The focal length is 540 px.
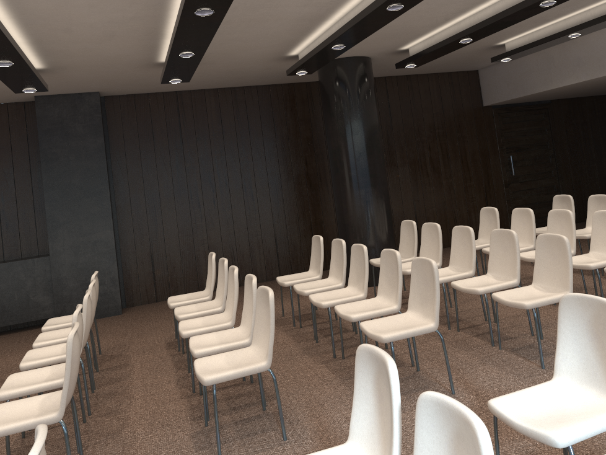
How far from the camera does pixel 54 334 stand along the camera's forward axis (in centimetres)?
519

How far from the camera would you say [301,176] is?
8961mm

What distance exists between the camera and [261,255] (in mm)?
8832

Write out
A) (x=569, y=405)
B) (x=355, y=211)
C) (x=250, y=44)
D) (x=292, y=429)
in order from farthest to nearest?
(x=355, y=211) → (x=250, y=44) → (x=292, y=429) → (x=569, y=405)

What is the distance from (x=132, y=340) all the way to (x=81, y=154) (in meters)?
2.78

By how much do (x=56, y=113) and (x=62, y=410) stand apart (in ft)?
17.5

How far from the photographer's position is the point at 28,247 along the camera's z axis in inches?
307

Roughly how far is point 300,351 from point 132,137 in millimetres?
4553

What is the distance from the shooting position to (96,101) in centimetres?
756

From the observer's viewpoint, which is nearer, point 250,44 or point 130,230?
point 250,44

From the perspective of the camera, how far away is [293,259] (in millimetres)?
9001

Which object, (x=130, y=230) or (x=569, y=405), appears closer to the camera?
(x=569, y=405)

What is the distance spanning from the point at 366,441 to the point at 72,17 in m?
3.86

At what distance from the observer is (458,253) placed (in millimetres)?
5756

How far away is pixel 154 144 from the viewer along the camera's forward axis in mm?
8216

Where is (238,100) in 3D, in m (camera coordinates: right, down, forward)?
(-1.05, -2.03, 8.56)

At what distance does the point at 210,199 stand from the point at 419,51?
12.8 feet

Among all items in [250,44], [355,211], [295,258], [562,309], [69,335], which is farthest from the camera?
[295,258]

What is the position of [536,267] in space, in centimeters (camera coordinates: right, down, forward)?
(196, 33, 465)

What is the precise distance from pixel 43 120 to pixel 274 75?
331cm

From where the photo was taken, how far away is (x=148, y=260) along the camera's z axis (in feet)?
27.3

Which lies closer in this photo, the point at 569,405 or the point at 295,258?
the point at 569,405

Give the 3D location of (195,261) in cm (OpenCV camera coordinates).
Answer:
(-165, 50, 852)
